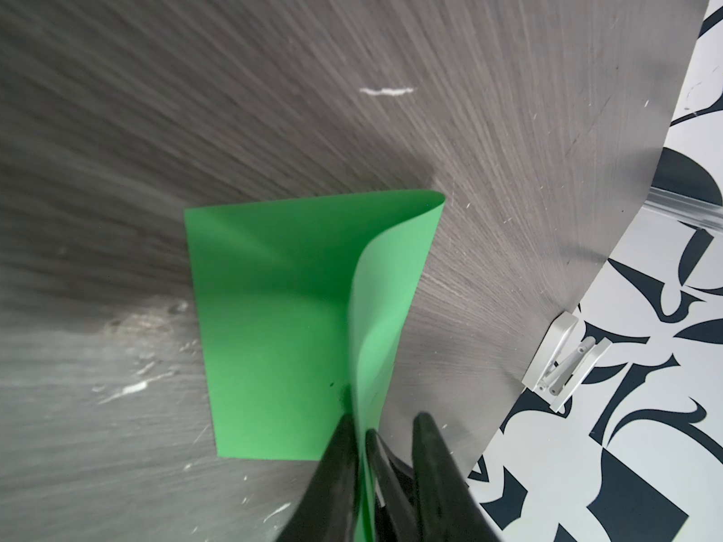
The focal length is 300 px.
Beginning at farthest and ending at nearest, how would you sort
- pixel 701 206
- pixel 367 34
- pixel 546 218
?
pixel 701 206 → pixel 546 218 → pixel 367 34

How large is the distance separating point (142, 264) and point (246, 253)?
25mm

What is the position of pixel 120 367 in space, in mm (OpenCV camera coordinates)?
(-66, 25, 90)

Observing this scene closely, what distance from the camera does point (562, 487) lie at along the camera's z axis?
1.946 ft

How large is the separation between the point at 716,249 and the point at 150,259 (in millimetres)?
873

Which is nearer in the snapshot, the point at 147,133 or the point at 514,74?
the point at 147,133

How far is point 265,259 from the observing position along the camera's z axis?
0.096 m

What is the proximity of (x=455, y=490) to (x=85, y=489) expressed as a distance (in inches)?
4.42

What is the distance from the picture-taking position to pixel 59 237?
0.069m

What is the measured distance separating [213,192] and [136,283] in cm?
2.9

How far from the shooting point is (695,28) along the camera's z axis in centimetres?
28.8

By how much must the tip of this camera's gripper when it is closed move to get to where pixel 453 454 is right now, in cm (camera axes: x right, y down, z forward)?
(13.0, 20.3, 34.8)

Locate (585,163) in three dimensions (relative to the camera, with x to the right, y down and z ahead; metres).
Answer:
(0.201, -0.090, 0.253)

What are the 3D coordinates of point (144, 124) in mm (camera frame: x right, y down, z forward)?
(-46, -30, 68)

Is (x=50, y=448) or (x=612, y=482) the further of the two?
(x=612, y=482)

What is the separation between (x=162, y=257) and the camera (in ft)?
0.271

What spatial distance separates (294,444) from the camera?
0.150 m

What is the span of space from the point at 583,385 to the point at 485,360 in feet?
1.497

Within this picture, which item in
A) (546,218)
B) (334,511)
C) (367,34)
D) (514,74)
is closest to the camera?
(334,511)

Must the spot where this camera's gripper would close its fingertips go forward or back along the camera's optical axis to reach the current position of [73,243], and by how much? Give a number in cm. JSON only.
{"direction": "back", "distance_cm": 2.5}

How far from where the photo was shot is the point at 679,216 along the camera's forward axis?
57.2 cm

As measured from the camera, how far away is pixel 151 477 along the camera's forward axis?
115 millimetres

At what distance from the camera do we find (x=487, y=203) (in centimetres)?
17.4

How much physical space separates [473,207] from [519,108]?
52mm

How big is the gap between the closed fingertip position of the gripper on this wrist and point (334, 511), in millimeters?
35

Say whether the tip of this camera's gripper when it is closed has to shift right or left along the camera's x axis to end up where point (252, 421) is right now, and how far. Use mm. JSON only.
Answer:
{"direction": "left", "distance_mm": 50}

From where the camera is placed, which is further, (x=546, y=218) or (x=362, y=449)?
(x=546, y=218)
